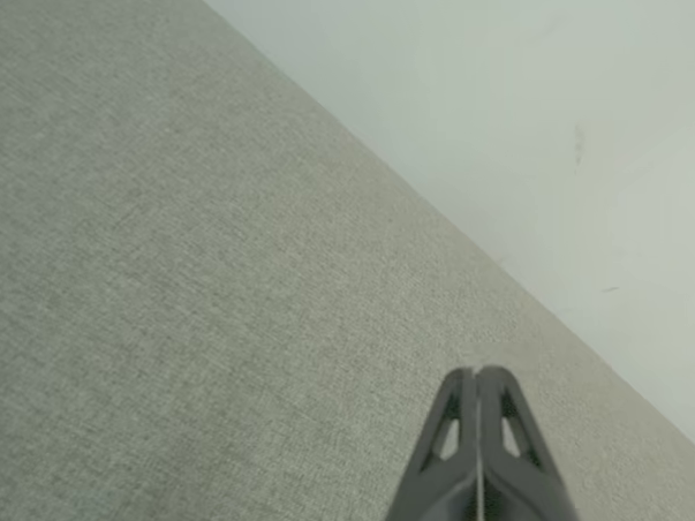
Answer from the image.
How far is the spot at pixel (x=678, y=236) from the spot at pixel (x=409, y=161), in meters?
Approx. 0.313 m.
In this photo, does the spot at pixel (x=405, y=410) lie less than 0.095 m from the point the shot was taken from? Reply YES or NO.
NO.
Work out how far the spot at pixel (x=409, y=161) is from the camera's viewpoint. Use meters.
Approx. 0.622 m.
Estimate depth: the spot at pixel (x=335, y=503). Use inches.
Approx. 7.3 in.
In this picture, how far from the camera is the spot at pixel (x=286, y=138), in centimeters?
Approx. 32.6 cm.
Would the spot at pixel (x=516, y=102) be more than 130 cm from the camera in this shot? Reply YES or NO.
NO.
